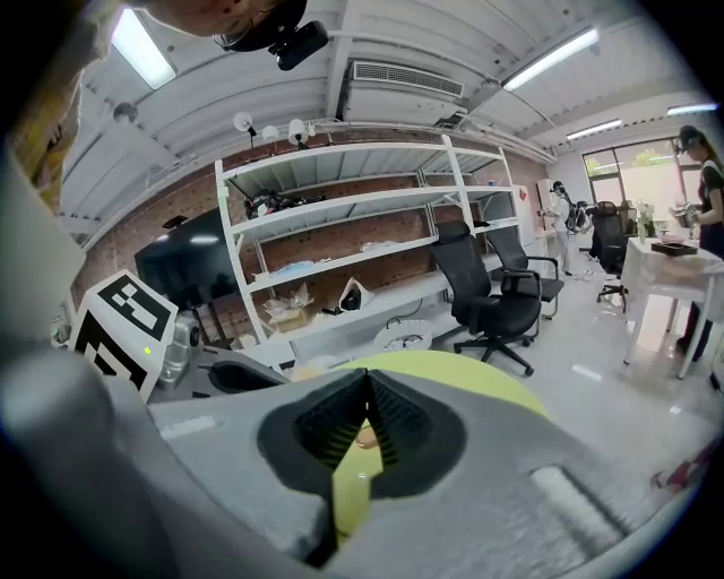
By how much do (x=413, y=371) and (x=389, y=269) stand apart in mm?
1662

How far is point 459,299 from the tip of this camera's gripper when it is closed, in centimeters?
125.2

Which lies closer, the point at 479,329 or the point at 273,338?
the point at 479,329

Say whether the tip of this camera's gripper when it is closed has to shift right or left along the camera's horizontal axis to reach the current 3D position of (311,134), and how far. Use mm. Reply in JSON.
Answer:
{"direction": "left", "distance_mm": 403}

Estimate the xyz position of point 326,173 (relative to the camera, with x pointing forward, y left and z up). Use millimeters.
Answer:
(1456, 376, 1075)

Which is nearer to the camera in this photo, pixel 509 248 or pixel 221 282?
pixel 221 282

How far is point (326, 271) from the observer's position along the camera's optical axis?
1817 mm

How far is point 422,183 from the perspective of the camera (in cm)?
189.0

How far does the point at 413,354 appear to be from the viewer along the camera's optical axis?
0.473 meters

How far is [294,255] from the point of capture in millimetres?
1713

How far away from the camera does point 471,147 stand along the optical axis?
6.894 feet

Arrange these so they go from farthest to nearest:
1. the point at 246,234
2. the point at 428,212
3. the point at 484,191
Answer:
1. the point at 428,212
2. the point at 484,191
3. the point at 246,234

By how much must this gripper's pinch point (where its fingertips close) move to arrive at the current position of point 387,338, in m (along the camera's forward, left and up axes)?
(1.273, -0.190, -0.393)

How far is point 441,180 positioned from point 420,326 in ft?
6.497

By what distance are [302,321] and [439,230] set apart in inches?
49.11

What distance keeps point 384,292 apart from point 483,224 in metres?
1.304

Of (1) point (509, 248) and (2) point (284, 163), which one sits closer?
(2) point (284, 163)

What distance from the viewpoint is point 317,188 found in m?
1.655

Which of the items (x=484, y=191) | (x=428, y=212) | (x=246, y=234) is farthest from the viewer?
(x=428, y=212)

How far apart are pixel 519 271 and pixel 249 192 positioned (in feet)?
8.042

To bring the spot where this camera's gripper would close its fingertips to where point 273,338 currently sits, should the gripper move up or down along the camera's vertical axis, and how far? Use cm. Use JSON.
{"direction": "down", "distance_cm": 35.3}

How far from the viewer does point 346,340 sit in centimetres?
178.2

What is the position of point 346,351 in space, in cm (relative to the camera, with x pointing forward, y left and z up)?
(159.2, 18.1, -64.1)

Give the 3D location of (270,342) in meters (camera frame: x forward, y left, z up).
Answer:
(1.144, 0.702, -0.424)

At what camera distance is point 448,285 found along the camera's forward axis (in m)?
1.491

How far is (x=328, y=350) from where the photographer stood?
1687mm

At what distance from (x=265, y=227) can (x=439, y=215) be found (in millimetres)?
2007
